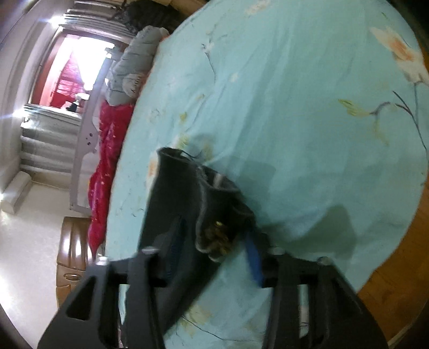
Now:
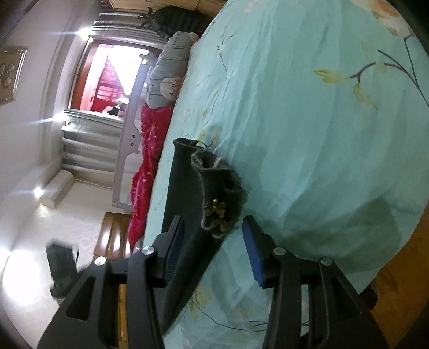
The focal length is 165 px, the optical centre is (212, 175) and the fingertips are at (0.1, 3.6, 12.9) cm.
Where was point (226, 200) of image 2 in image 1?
[233, 222]
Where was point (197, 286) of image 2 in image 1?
[190, 305]
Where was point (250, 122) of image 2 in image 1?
[262, 140]
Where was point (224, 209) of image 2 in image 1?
[227, 231]
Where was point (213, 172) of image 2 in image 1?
[222, 192]
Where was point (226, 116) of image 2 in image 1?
[224, 127]
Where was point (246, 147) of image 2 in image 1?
[256, 167]
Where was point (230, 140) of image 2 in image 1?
[232, 157]
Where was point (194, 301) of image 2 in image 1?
[188, 320]
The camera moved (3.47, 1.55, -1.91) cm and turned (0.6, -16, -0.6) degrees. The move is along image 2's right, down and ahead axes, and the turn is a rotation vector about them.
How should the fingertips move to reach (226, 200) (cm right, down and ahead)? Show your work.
Match in image 1: (233, 222)
Lens distortion: small
Without the rotation = (233, 222) rotated by (-0.6, 16, 0.6) degrees = (282, 228)
Disparity in x = 282 − 226 = 56 px
Pixels from centre = 282 − 212 = 70 px
Depth = (focal length × move right − pixels from centre × move ahead) / disparity = (165 × 3.47 − 70 × (-1.91)) / 56 = (572.55 − (-133.7)) / 56 = 706.25 / 56 = 12.6 cm
Right of the camera = (x − centre x) × depth / focal length = (226 − 212) × 12.6 / 165 = 1.1 cm
Down from the camera = (y − centre y) × depth / focal length = (200 − 175) × 12.6 / 165 = 1.9 cm
From the fingertips = (right, down, depth) − fingertips = (1.1, 1.9, 12.6) − (0.1, 3.6, 12.9) = (1.0, -1.7, -0.3) cm
Between the fingers? maybe
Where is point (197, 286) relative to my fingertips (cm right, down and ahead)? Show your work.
Match in image 1: (190, 305)
Lens distortion: significant, but it mostly cancels in the depth
Without the rotation = (190, 305) rotated by (-0.6, 16, 0.6) degrees = (235, 308)
Disparity in x = 235 − 197 = 38 px
Pixels from centre = 235 − 212 = 23 px
Depth = (focal length × move right − pixels from centre × move ahead) / disparity = (165 × 3.47 − 23 × (-1.91)) / 38 = (572.55 − (-43.93)) / 38 = 616.48 / 38 = 16.2 cm
Right of the camera ≈ -1.8 cm
Down from the camera ≈ 13.0 cm
From the fingertips = (right, down, depth) − fingertips = (-1.8, 13.0, 16.2) − (0.1, 3.6, 12.9) = (-1.9, 9.4, 3.3) cm
Between the fingers? no
